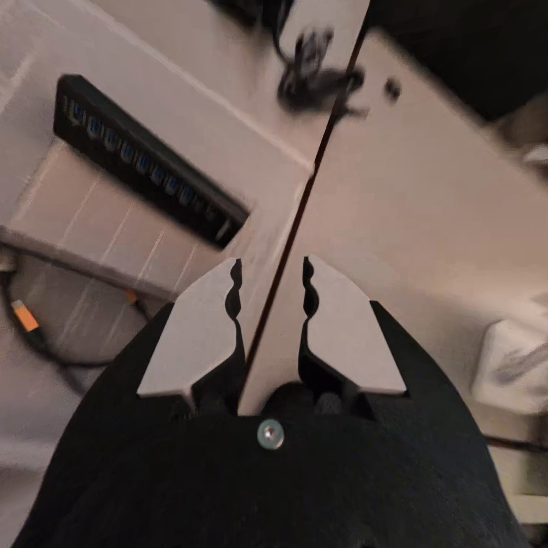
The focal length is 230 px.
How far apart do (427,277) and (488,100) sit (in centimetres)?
48.8

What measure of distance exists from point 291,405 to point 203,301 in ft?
0.844

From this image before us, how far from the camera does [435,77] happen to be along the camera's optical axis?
1.640 feet

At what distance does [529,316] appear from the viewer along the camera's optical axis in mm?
513

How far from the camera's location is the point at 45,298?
206mm

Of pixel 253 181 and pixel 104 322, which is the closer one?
pixel 104 322

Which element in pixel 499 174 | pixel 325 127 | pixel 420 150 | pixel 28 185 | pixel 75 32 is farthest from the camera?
pixel 499 174

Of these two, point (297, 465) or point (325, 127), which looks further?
point (325, 127)

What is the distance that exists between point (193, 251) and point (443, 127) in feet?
1.571

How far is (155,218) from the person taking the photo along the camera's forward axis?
0.762 ft

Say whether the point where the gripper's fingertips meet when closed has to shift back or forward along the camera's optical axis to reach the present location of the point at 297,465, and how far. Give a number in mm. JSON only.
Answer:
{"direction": "back", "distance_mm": 100}

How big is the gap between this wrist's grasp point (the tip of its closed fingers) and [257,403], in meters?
0.239

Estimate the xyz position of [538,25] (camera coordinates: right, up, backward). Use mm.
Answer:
(474, 446, -413)

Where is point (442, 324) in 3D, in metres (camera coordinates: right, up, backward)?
(0.309, -0.092, -0.421)

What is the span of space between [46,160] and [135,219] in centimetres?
8.0

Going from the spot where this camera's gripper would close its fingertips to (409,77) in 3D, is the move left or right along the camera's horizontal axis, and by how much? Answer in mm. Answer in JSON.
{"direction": "right", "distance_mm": 225}

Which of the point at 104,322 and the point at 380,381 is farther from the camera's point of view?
the point at 104,322

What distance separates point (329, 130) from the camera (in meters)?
0.323

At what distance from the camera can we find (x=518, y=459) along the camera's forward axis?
1.691ft

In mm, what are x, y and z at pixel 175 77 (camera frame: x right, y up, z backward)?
(-101, 201, -235)

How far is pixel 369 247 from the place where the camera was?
1.152 feet

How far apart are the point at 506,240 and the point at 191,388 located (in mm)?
658

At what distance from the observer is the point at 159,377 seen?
0.066m

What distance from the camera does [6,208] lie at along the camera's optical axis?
0.611ft

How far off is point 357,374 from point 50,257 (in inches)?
10.52

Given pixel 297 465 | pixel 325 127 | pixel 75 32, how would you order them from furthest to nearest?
pixel 325 127 → pixel 75 32 → pixel 297 465

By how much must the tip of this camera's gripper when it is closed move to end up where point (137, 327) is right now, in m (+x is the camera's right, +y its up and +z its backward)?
(-0.138, -0.062, -0.088)
